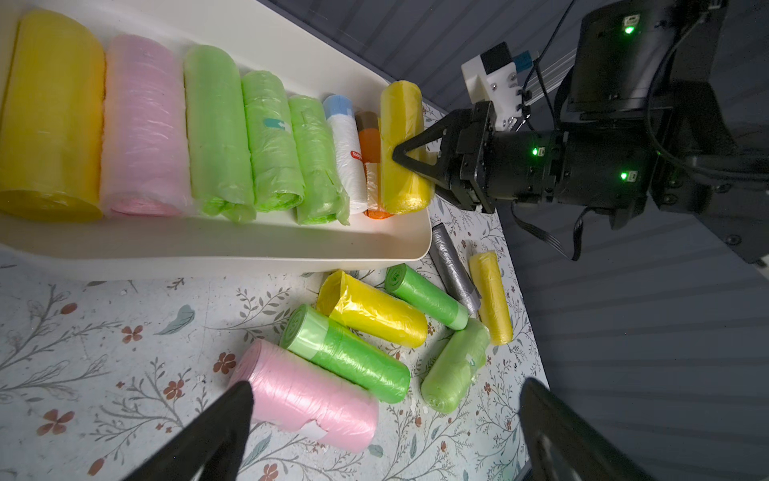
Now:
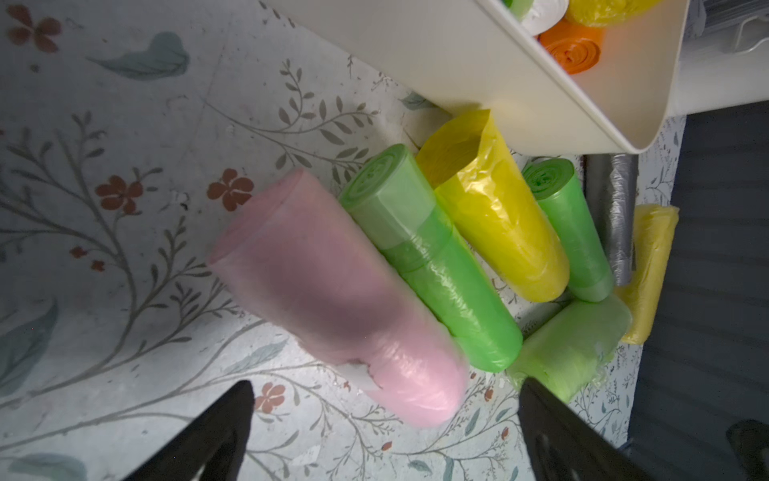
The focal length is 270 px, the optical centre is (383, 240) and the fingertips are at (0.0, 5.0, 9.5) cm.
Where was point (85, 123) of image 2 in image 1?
[155, 363]
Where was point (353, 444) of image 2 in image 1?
out of view
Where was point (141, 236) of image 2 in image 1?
[186, 406]
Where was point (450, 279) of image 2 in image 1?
[349, 358]
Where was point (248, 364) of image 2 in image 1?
[252, 457]
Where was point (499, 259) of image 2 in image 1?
[380, 333]
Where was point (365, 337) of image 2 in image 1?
[310, 406]
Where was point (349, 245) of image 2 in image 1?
[290, 365]
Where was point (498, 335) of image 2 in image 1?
[391, 377]
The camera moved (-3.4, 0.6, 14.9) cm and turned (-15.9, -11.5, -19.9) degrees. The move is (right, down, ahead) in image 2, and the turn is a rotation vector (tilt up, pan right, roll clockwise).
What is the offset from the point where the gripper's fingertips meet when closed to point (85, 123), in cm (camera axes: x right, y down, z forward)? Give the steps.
In image 1: (155, 363)
Lens distortion: small
With the camera's turn undone = (155, 363) rotated by (15.9, 11.5, 19.9) degrees = (231, 212)
Parallax in x = 231 − 85 = 146 px
Pixels from centre = 231 − 383 = -152 px
Depth = (focal length × move right − pixels from centre × move ahead) / parallax = (270 × (-3.4) − (-152) × 14.9) / 146 = (-918 − (-2264.8)) / 146 = 1346.8 / 146 = 9.2 cm
Right of the camera ≈ -10.2 cm
Down from the camera ≈ -3.7 cm
From the fingertips = (right, down, depth) − fingertips = (-10.2, -3.7, 9.2) − (0.0, 5.0, 9.5) = (-10.2, -8.7, -0.3) cm
Between the fingers? no
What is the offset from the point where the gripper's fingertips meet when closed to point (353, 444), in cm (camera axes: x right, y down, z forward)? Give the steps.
In image 1: out of view, so can't triangulate
Depth ≈ 16.4 cm
Right of the camera ≈ -1.8 cm
Down from the camera ≈ 11.6 cm
From the fingertips = (right, down, depth) − fingertips = (-1.8, 11.6, 16.4) − (0.0, 5.0, 9.5) = (-1.8, 6.6, 6.9) cm
Between the fingers? no
